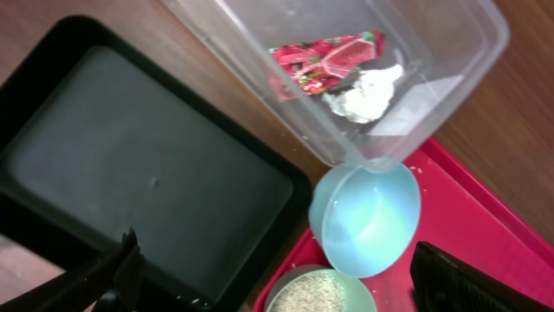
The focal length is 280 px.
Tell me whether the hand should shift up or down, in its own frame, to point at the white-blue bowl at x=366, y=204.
down

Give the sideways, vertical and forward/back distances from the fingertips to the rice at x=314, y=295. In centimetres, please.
4.0 to the right, 19.2 down, 13.3 forward

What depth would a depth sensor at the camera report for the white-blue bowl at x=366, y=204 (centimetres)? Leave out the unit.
32.2

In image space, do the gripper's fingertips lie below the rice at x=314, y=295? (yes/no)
No

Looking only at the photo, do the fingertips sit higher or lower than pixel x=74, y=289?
Higher

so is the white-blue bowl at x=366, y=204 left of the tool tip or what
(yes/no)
No

